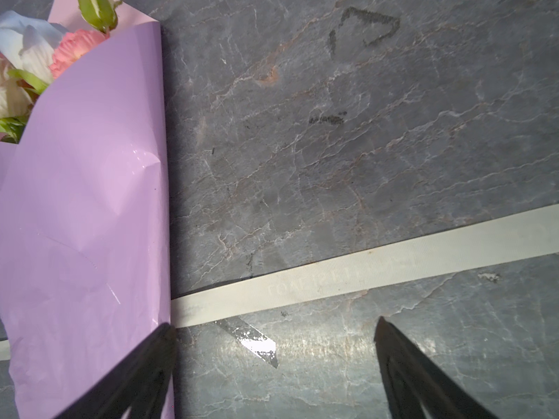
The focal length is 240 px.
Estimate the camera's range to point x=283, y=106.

19.0 cm

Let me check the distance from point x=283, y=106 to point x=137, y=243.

16.6 cm

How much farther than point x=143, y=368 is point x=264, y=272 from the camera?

12.2 cm

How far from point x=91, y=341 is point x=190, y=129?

21.2 cm

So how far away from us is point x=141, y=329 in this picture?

20.4 cm

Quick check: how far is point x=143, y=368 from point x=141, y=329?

15.6 cm

